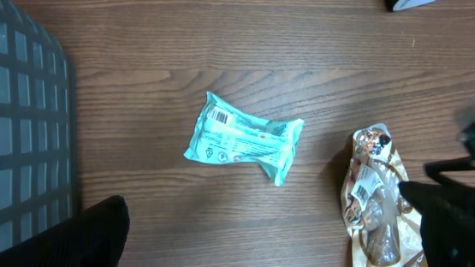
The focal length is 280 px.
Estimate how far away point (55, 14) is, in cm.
33.5
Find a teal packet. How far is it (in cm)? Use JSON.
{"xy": [236, 137], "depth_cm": 32.7}
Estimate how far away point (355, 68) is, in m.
0.39
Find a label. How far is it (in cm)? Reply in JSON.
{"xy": [369, 181], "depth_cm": 34.4}
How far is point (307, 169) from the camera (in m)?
0.37
